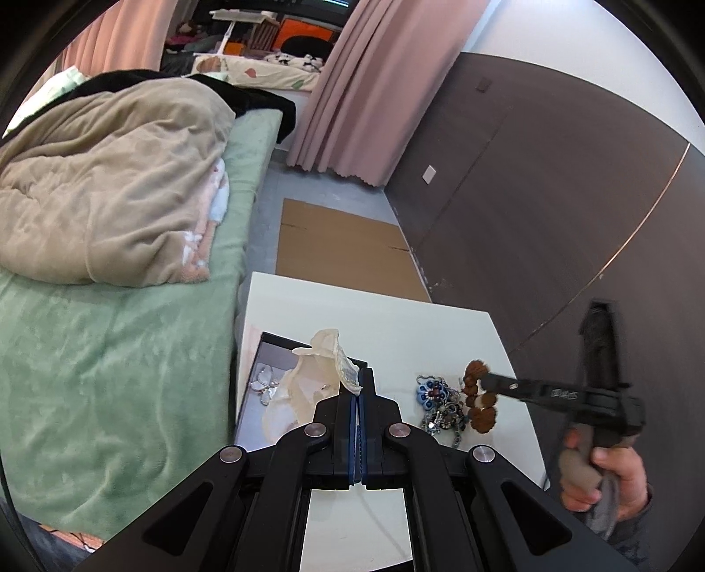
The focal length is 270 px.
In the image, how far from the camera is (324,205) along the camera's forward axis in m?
1.392

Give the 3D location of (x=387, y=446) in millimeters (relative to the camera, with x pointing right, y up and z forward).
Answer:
(10, -44, 75)

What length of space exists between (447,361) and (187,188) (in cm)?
49.3

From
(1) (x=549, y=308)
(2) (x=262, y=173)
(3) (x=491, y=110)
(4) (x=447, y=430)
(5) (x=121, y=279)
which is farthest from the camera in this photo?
(3) (x=491, y=110)

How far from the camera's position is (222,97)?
711mm

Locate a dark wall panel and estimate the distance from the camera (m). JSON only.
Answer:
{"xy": [551, 176], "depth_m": 0.648}

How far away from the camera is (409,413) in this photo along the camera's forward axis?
0.303 m

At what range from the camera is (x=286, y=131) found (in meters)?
1.103

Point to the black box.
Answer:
(265, 352)

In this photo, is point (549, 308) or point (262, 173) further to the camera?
point (549, 308)

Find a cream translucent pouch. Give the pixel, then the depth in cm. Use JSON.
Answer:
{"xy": [317, 374], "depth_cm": 12.5}

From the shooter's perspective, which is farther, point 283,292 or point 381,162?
point 381,162

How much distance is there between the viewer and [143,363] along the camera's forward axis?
0.698ft

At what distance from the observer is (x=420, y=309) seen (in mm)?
430

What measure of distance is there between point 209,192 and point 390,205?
1.477m

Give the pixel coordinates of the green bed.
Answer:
(110, 374)

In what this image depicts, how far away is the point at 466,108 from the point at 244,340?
1465 mm

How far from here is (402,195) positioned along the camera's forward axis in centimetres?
155.9

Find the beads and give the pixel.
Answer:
(478, 396)

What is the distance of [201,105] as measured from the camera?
1.282ft

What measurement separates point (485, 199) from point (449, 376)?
0.878 meters

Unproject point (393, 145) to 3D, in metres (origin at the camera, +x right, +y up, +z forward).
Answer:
(0.237, 0.981, 1.444)
